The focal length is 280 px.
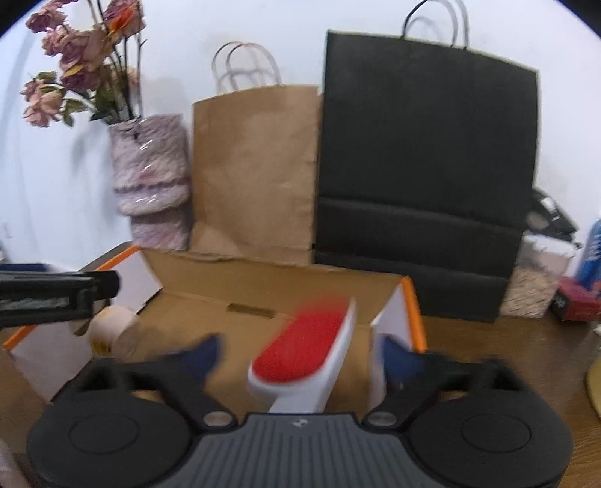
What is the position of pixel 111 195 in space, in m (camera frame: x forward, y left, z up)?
(0.512, 0.433, 0.174)

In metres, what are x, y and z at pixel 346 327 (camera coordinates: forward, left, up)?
(0.133, -0.021, -0.027)

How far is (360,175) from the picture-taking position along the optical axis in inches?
10.95

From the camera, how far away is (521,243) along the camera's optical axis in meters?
0.250

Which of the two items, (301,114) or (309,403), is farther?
(301,114)

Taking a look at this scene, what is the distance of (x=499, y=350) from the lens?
0.835 ft

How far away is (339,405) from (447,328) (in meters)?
0.173

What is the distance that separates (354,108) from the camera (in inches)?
9.82

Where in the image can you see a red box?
(574, 300)

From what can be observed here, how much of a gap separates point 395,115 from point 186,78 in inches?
14.04

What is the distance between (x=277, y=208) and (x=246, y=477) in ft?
1.094

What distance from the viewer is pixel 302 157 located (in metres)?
0.325

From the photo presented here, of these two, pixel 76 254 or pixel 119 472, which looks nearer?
pixel 119 472

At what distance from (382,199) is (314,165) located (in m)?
0.099

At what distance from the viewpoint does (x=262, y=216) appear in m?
0.359

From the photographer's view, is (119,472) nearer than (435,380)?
Yes

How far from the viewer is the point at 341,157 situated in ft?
0.900

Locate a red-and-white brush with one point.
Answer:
[304, 353]

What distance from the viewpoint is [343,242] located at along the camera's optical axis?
0.314 m

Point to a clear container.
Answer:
(537,277)
